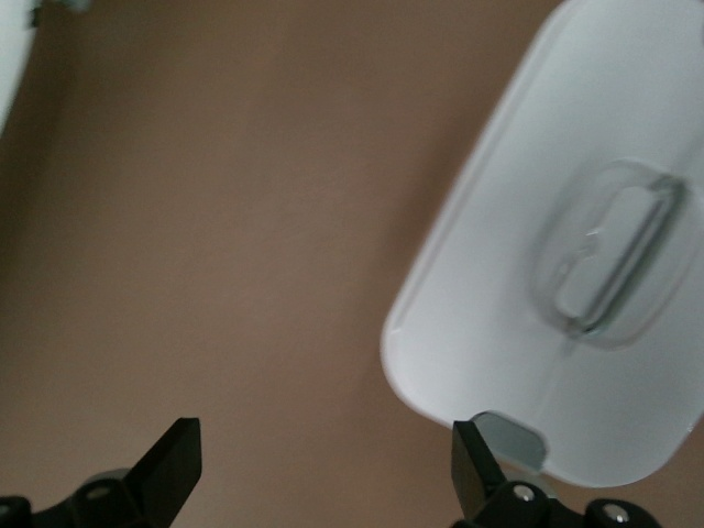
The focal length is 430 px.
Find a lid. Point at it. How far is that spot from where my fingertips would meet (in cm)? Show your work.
Where the fingertips would meet: at (328, 429), depth ≈ 16.4 cm
Lid: at (548, 310), depth ≈ 30.4 cm
Ahead = object depth − fingertip depth = 30.4 − 16.4 = 14.0 cm
Right of the fingertips ≈ 14.8 cm
Down from the fingertips ≈ -3.2 cm
Straight-line distance = √(ahead² + right² + down²) = √(14.0² + 14.8² + (-3.2)²) = 20.6 cm
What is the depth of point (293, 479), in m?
0.489
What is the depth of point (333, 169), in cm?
42.7
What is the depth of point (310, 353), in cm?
46.1
